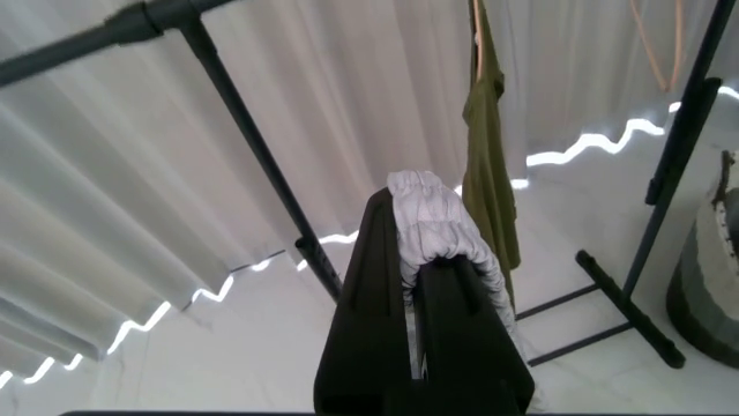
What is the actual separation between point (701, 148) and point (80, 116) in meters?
2.102

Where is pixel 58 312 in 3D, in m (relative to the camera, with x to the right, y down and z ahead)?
(-1.140, 0.382, 1.372)

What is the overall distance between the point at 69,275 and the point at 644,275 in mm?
1904

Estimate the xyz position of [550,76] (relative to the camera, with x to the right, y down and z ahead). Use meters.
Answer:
(0.650, -0.471, 1.338)

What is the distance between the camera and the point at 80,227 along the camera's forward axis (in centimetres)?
118.9

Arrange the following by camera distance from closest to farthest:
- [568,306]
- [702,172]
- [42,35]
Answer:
[42,35]
[568,306]
[702,172]

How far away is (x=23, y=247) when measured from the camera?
117.7cm

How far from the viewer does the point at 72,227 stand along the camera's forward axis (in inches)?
46.28

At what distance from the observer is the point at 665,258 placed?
1.191 m

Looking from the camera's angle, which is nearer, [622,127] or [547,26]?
[547,26]

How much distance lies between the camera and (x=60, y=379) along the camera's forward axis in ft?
4.910

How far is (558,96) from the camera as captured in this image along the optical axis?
140.0cm

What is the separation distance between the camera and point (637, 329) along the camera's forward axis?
1075 millimetres

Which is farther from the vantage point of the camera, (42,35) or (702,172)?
(702,172)

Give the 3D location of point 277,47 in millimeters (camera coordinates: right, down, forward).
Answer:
(-252, -450, 1050)

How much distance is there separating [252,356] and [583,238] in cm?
124.5

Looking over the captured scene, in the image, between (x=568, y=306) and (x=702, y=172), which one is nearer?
(x=568, y=306)

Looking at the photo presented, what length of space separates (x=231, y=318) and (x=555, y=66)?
152.7 cm

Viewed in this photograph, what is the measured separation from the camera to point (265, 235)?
1468 millimetres

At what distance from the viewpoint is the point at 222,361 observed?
136.3cm

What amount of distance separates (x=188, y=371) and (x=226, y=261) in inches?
16.43

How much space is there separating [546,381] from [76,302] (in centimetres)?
161.4

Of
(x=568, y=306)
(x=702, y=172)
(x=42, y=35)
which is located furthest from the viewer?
(x=702, y=172)
